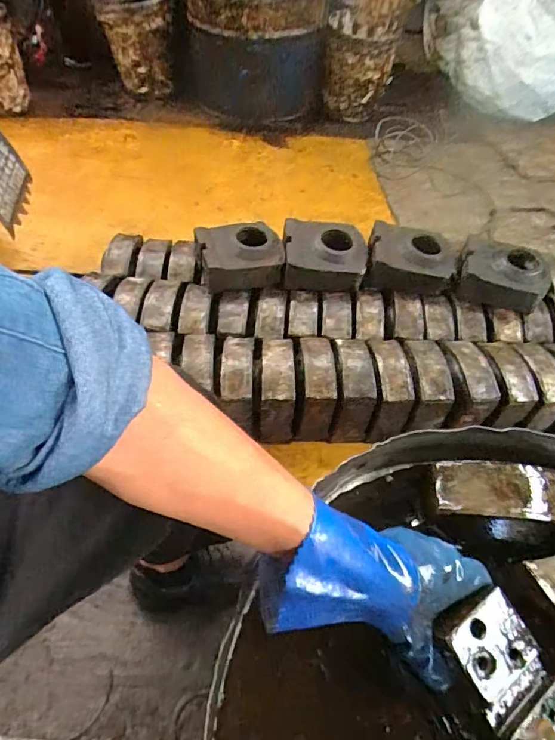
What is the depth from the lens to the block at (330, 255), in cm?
107.0
